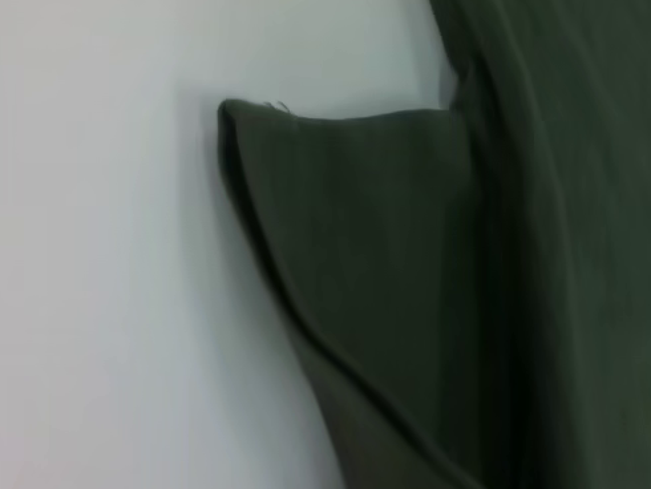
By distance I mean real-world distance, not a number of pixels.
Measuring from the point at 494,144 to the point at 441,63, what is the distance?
3.2cm

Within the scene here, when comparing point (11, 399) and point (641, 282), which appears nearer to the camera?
point (11, 399)

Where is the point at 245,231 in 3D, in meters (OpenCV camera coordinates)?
(-0.019, -0.003, 0.192)

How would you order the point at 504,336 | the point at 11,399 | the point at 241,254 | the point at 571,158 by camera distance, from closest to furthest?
the point at 11,399 → the point at 241,254 → the point at 504,336 → the point at 571,158

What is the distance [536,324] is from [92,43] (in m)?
0.13

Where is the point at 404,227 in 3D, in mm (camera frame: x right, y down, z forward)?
(21, -5, 218)

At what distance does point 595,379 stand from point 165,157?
14.6 centimetres

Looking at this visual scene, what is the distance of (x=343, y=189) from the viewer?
8.27 inches

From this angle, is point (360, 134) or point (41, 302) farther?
point (360, 134)

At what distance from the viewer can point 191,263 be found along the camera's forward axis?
0.18 m

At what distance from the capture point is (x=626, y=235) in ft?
0.90

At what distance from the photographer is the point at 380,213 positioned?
21.5 centimetres

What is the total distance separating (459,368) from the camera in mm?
217

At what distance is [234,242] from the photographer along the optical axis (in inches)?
7.45

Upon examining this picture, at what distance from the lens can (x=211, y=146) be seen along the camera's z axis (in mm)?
193

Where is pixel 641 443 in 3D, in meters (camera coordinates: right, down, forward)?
(0.099, 0.062, 0.250)

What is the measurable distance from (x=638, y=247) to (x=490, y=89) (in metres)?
0.08

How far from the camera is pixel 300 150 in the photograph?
0.20 meters

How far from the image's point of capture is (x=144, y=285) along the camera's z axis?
0.17 meters

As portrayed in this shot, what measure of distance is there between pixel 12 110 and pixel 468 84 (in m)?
0.13

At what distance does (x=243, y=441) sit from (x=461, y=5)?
0.502 ft

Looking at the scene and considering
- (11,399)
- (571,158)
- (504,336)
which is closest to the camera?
(11,399)
